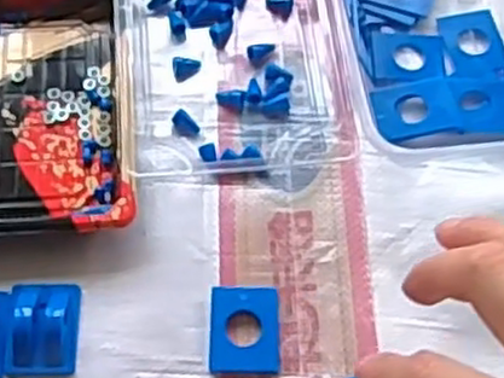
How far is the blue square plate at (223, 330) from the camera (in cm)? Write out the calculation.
Edges: (244, 286), (244, 374)
Physical span ≈ 4.2 cm
Span in pixels = 374 − 286 = 88 px
Focal length ≈ 860 px
Depth = focal length × physical span ÷ span in pixels = 860 × 4.2 ÷ 88 = 41.0 cm
